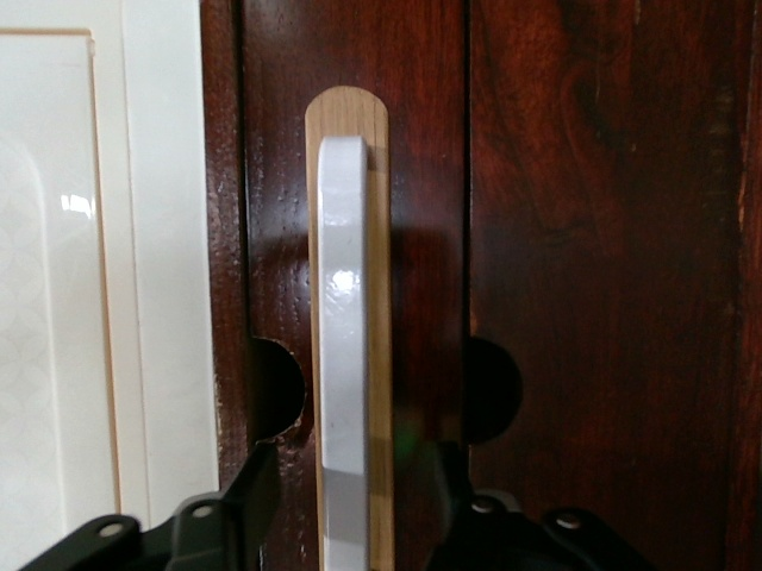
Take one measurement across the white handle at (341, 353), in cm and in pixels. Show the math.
Real size ≈ 1.4 cm
Edge pixels: (320, 354), (367, 353)
Size in the image = √((367 − 320)² + (354 − 353)²) = 47 px
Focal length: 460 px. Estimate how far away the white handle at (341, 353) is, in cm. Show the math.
Distance = focal length × real size / size in the image = 460 × 1.4 / 47 = 13.7 cm
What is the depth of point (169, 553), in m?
0.095
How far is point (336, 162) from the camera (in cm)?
13.4
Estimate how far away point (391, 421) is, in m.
0.166
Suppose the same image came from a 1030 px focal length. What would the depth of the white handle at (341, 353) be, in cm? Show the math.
Distance = focal length × real size / size in the image = 1030 × 1.4 / 47 = 30.7 cm
